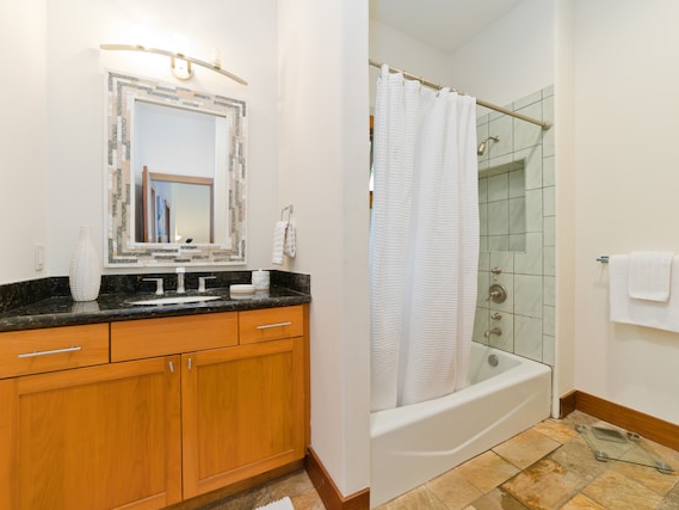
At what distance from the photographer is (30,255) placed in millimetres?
1303

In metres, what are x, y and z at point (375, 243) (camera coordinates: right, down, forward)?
(0.17, -0.06, 1.34)

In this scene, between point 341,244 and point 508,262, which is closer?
point 341,244

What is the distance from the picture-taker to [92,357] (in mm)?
1041

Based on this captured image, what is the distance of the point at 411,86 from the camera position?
4.67ft

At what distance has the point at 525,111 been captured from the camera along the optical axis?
1934 mm

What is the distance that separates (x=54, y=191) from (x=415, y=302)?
1.87m

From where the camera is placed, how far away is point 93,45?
1.51 m

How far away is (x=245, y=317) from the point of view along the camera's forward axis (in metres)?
1.28

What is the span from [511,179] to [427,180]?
44.0 inches

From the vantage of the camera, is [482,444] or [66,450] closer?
[66,450]

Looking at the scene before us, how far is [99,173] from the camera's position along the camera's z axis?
5.00ft

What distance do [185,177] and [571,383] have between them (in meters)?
2.75

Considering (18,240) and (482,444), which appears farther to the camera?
(482,444)

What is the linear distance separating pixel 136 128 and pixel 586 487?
9.14ft

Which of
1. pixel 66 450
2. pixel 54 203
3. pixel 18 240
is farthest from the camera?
pixel 54 203

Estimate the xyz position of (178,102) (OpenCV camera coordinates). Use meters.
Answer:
(-0.90, -0.86, 1.65)

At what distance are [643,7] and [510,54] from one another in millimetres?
672

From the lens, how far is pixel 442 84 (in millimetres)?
2497

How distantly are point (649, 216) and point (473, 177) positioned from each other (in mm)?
986

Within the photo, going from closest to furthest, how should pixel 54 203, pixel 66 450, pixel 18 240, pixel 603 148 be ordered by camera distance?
pixel 66 450, pixel 18 240, pixel 54 203, pixel 603 148

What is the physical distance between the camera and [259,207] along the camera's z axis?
6.12ft

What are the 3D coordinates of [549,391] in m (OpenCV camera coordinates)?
(1.32, 0.85, 1.77)
